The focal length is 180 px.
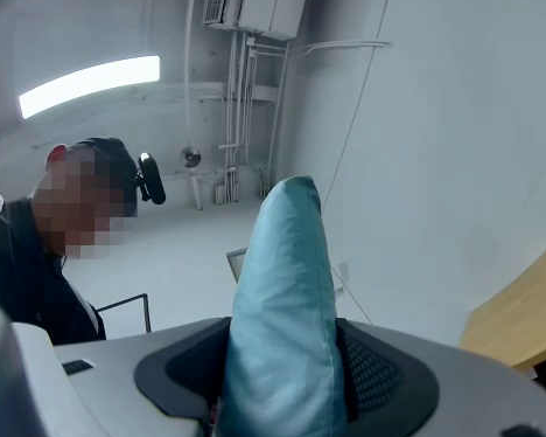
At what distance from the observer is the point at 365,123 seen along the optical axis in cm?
109.2

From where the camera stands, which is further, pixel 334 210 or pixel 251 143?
pixel 251 143

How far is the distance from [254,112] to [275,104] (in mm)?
276

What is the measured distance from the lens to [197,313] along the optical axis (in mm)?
1181

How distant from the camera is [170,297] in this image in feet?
4.107

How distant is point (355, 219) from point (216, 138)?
1.747 m

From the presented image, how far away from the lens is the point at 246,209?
2203 millimetres

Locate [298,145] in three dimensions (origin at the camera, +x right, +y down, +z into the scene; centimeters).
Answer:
(26.4, -80.0, 185.4)

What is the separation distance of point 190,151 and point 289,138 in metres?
1.079

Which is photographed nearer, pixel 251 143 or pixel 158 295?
pixel 158 295

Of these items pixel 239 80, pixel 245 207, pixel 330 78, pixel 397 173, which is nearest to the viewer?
pixel 397 173

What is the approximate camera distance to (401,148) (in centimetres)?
90.5

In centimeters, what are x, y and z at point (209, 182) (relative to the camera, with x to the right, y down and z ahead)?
(-75.7, -42.8, 205.4)

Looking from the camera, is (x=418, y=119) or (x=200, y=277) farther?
(x=200, y=277)

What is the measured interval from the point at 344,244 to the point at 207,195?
167.9 centimetres

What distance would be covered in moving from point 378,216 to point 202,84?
1.948 meters

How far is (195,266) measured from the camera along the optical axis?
1.505 metres

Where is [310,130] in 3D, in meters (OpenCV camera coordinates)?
(0.357, -0.868, 1.620)

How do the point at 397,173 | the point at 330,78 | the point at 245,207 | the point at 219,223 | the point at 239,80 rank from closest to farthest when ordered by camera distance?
the point at 397,173 < the point at 330,78 < the point at 239,80 < the point at 219,223 < the point at 245,207

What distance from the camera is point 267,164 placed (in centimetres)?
223.9

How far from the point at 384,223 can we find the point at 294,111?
58.02 inches

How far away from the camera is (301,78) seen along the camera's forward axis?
1.536 meters

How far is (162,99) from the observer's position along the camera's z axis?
1382mm
